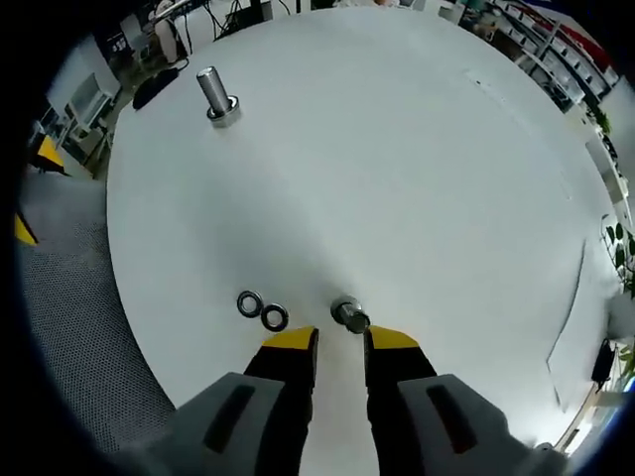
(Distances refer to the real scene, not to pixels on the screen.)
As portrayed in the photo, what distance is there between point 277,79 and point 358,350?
29.5cm

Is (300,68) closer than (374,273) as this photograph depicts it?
No

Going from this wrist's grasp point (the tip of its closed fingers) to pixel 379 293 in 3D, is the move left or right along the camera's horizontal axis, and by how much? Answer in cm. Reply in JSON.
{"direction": "right", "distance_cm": 2.2}

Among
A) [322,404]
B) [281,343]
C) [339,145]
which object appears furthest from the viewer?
[339,145]

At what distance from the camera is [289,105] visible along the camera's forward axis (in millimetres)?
185

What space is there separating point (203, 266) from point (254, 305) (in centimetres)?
5.2

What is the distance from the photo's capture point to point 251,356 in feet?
0.408

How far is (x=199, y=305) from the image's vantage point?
5.21 inches

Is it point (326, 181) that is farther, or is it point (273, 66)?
point (273, 66)

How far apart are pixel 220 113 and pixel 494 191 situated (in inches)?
11.36

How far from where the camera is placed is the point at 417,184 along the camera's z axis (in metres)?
0.161

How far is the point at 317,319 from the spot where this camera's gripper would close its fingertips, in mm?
21

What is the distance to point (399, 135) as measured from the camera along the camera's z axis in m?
0.175

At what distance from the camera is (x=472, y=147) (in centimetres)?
17.7

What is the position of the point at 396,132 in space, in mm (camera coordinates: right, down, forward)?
(62, -100, 176)

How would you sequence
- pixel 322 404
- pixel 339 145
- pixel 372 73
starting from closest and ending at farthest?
pixel 322 404 < pixel 339 145 < pixel 372 73

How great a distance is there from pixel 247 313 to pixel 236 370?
0.047 meters

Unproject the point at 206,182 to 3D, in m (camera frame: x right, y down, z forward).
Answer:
(-0.111, -0.048, 0.160)

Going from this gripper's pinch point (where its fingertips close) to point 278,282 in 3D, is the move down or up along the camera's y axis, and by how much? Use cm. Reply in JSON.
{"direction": "up", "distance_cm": 2.4}

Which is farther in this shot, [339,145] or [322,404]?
[339,145]

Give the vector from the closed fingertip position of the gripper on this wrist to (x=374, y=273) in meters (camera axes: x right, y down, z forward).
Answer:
(0.019, -0.030, 0.014)

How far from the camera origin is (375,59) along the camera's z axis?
0.221 metres

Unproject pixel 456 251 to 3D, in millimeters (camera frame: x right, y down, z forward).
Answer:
(100, 12, 146)

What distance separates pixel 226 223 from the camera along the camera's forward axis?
0.491 ft

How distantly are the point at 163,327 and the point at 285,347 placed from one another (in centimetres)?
13.7

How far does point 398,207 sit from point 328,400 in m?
0.154

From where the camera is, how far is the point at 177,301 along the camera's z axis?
0.433 ft
